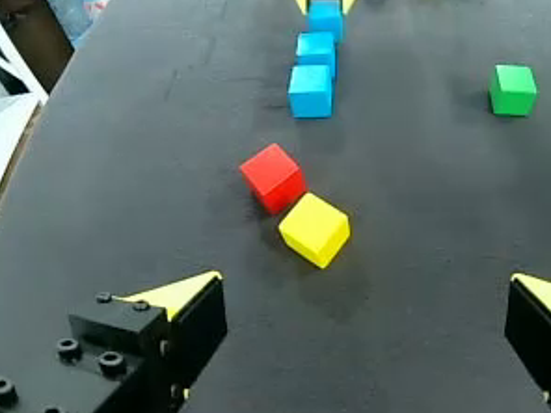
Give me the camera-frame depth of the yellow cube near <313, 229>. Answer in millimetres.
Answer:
236
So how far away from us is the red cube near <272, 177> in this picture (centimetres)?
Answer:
26.1
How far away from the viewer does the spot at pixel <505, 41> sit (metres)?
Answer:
0.308
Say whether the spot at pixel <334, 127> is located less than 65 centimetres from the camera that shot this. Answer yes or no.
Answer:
yes
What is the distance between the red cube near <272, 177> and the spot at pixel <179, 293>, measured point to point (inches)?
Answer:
6.5
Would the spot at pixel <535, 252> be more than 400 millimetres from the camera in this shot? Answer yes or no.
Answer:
no
